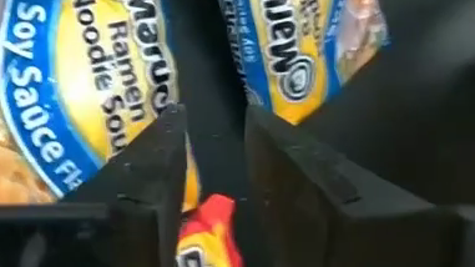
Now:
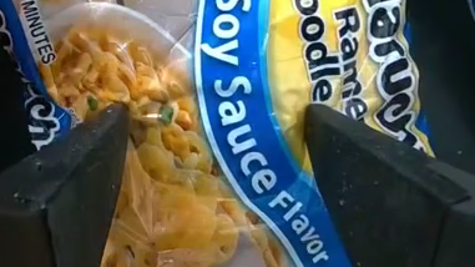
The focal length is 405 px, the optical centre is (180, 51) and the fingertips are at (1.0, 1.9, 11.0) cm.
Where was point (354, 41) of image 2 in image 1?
[125, 45]
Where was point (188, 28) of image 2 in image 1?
out of view
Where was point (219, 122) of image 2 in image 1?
[15, 104]
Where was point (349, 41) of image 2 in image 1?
[121, 44]
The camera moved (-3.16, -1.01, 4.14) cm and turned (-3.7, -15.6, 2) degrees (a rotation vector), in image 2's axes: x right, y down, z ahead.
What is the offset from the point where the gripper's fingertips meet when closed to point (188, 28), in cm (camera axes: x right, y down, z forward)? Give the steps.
Same point in image 1: out of view, so can't triangulate
Depth by eye ≈ 9.9 cm
Right of the camera = (x - centre x) * depth / focal length = (188 - 180) * 9.9 / 405 = 0.2 cm
Down from the camera = (y - centre y) * depth / focal length = (28 - 51) * 9.9 / 405 = -0.6 cm
Offset = (right, down, depth) - fingertips = (0.2, -0.6, 9.9) - (1.0, 1.9, 11.0) = (-0.8, -2.5, -1.1) cm
Between the fingers? no
